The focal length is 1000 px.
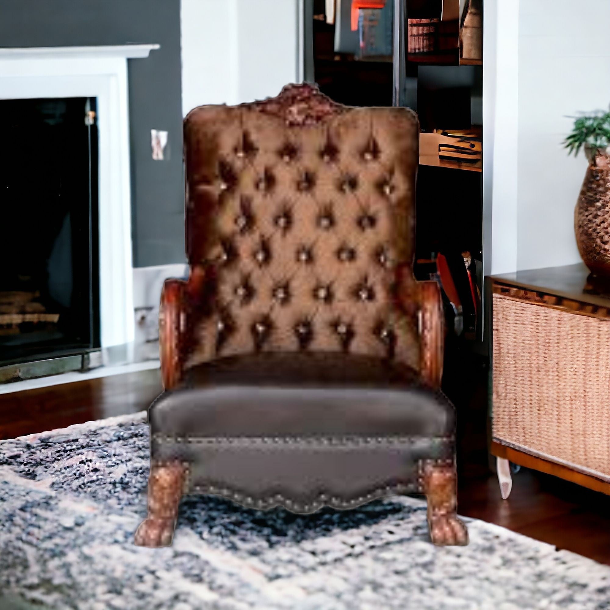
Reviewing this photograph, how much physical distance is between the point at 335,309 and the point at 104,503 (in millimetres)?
859

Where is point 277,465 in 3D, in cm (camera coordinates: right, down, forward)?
(-7, 39, 246)

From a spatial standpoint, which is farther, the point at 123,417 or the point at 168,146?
the point at 168,146

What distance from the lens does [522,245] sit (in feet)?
11.4

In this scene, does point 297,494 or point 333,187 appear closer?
point 297,494

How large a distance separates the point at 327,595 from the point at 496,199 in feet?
5.57

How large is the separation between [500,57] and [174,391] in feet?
5.58

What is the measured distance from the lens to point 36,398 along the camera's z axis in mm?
4094

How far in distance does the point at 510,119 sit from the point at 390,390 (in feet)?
4.50

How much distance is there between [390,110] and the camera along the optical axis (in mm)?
2895

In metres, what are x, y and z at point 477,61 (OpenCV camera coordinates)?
(0.64, -0.90, 3.71)

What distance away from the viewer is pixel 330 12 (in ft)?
15.3

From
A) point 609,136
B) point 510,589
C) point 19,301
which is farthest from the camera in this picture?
point 19,301

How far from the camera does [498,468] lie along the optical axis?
9.69 feet

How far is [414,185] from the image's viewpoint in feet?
9.48

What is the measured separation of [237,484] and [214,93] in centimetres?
274

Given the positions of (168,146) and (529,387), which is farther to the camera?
(168,146)

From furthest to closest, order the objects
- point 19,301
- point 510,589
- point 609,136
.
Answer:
1. point 19,301
2. point 609,136
3. point 510,589

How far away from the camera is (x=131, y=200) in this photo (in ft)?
15.3

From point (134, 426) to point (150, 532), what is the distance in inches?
43.1

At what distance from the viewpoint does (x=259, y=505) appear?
8.12 feet

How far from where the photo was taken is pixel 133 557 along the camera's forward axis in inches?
96.9

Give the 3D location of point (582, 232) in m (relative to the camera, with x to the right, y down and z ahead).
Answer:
(0.80, -0.21, 2.87)
